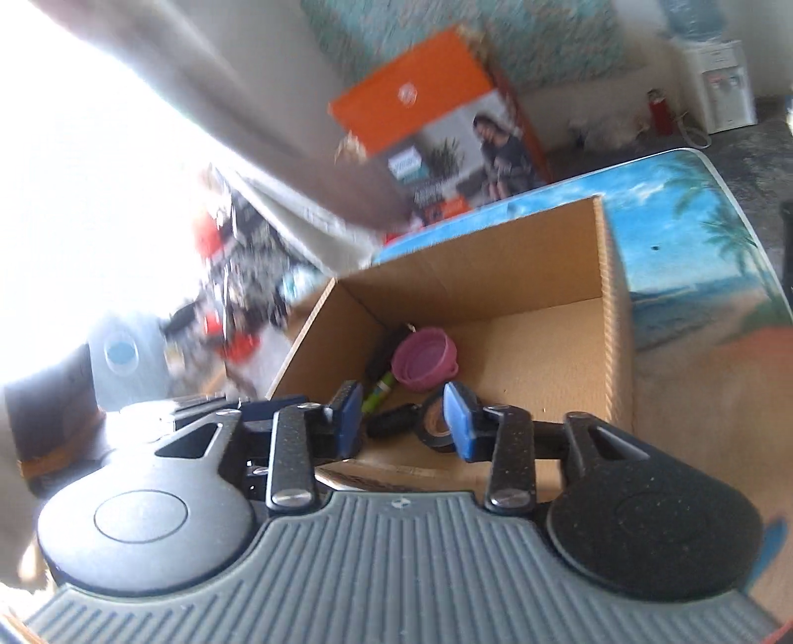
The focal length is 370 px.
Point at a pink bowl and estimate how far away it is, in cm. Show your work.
Pixel: (425, 360)
Edges: (394, 377), (454, 343)
Apparent span = sqrt((454 - 394)**2 + (377 - 343)**2) = 69 px
Actual span ~ 7.7 cm
Distance = focal length * actual span / apparent span = 370 * 7.7 / 69 = 41.3 cm
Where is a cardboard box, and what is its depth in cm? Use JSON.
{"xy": [530, 296], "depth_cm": 36.1}
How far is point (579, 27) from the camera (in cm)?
104.4
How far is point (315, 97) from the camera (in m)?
1.424
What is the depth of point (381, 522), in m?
0.051
